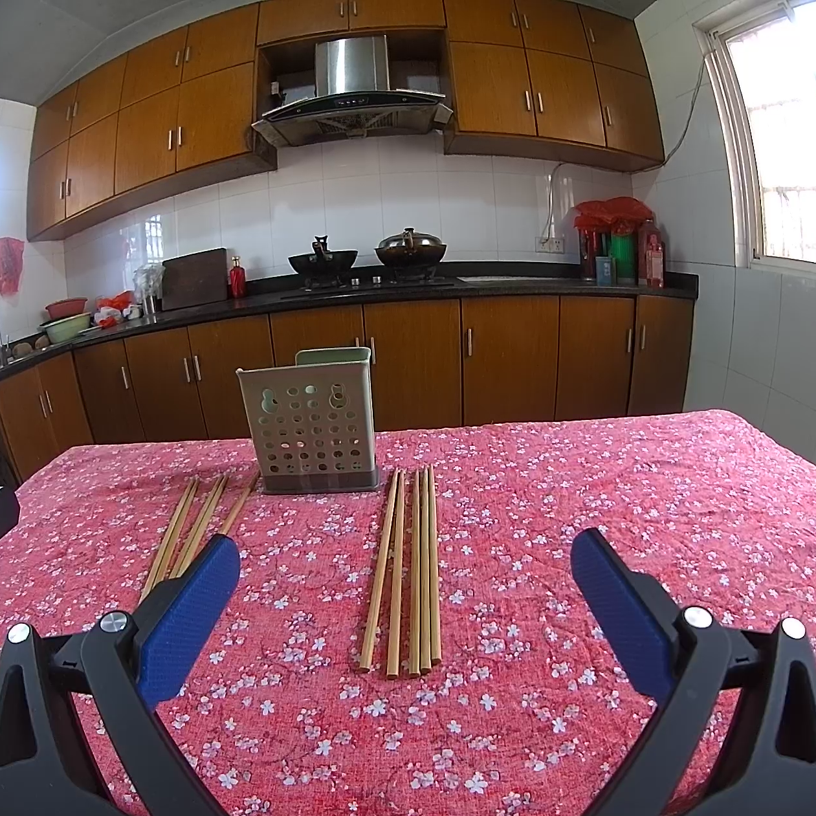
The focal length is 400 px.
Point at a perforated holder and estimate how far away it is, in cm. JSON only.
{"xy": [311, 424], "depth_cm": 38.8}
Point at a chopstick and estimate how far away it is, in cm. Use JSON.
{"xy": [394, 483], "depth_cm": 41.9}
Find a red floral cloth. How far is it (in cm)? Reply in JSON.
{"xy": [502, 743], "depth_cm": 15.9}
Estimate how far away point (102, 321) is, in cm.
175.6
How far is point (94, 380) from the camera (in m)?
1.517
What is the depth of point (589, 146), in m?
1.410
